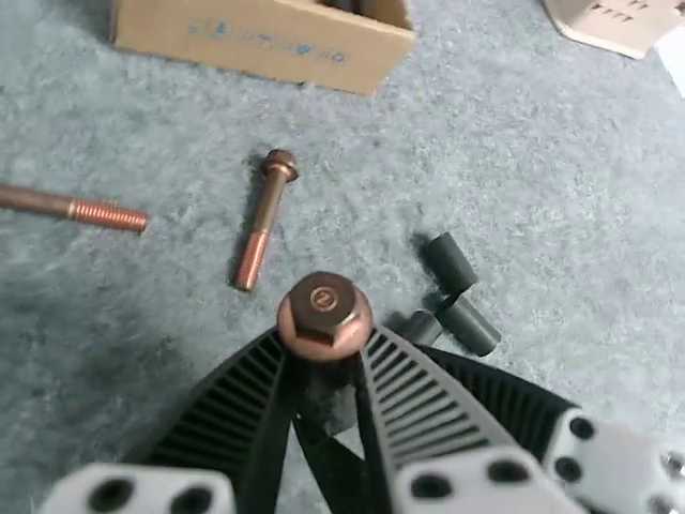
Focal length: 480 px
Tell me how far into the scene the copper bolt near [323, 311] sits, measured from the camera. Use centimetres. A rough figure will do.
11 centimetres
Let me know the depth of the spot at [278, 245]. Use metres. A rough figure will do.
0.23 metres
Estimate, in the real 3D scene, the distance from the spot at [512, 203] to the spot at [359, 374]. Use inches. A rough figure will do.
9 inches
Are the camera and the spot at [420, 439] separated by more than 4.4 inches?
No
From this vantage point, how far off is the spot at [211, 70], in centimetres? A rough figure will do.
25 centimetres
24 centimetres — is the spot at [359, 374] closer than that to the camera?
Yes
